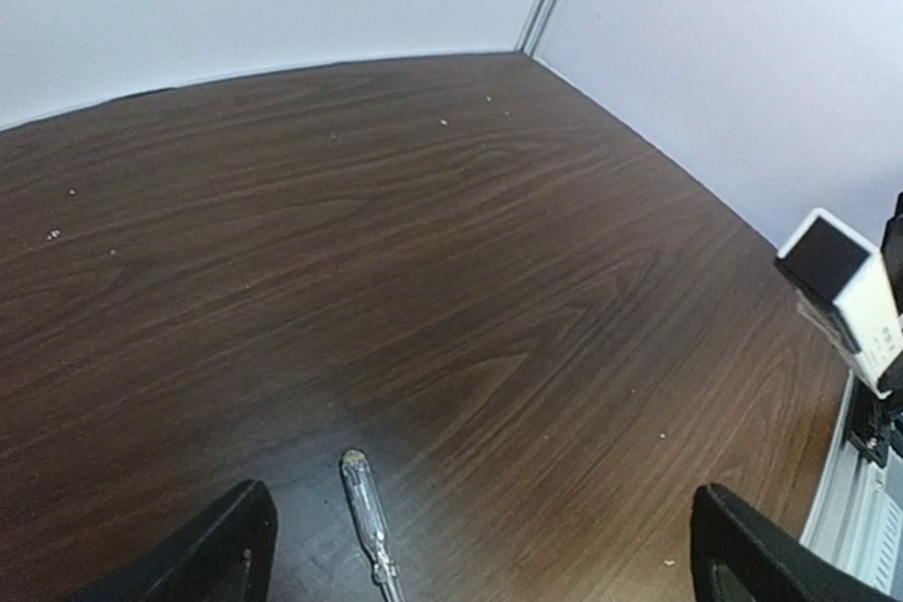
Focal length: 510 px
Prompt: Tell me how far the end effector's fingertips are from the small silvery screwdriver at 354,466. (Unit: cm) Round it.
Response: 18

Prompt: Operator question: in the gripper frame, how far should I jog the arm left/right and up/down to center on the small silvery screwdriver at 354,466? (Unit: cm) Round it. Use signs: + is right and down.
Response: -7, 12

